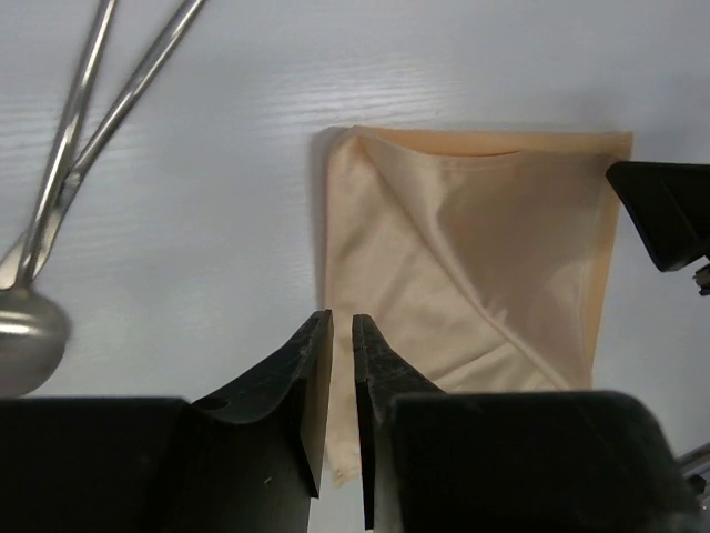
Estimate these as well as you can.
Euclidean distance, fingertips → the peach-orange cloth napkin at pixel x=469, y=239? A rough figure will do.

18cm

Which way, and how far, should the hand shift sideways to be centered on the spoon at pixel x=33, y=322? A rough figure will do.

left by 15cm

Tell me the along-axis distance from the gripper's tips to the spoon at pixel x=33, y=322. A rough figure will do.

3cm

